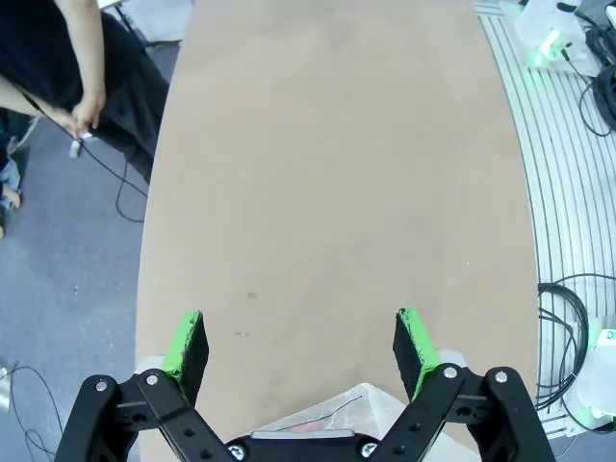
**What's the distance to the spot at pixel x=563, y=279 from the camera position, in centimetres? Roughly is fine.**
Roughly 54 centimetres.

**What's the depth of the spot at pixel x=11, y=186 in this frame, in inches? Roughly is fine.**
The depth is 65 inches.

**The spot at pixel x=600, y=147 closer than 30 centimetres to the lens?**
no

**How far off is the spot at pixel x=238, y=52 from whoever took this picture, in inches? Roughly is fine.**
23 inches, roughly.

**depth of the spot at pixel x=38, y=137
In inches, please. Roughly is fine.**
The camera is 71 inches from the spot at pixel x=38, y=137.

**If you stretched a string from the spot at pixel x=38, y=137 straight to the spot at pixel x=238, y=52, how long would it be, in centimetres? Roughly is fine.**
I get 213 centimetres.

